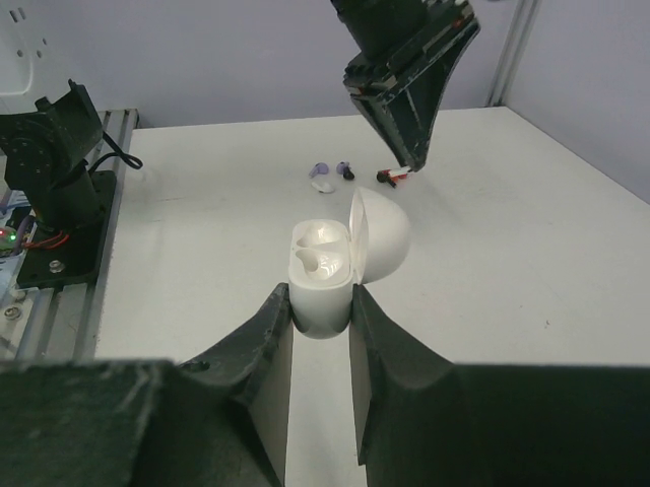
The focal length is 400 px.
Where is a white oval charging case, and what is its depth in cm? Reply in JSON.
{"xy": [332, 258], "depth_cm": 13.1}
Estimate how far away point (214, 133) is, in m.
0.629
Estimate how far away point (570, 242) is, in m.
0.477
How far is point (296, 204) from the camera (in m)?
0.499
